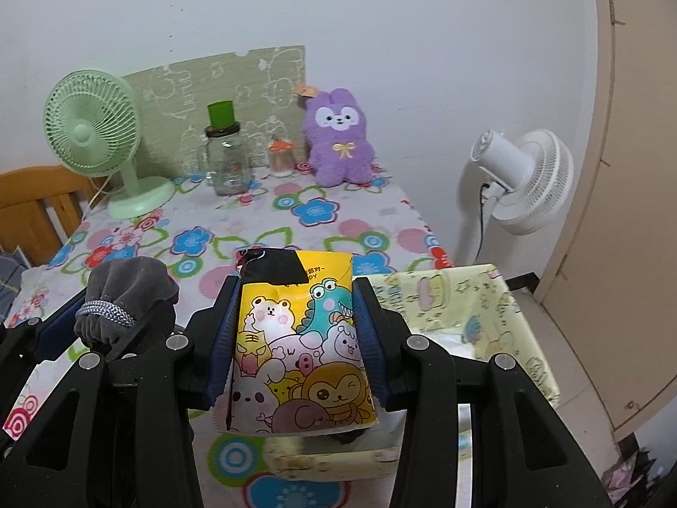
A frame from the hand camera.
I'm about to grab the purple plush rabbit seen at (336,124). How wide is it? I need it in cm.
12.0 cm, roughly.
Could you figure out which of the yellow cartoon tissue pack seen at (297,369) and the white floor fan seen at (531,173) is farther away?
The white floor fan is more distant.
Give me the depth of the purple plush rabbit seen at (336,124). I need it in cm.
About 60.0 cm.
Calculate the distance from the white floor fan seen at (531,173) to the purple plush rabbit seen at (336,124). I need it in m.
Around 0.501 m, point to point.
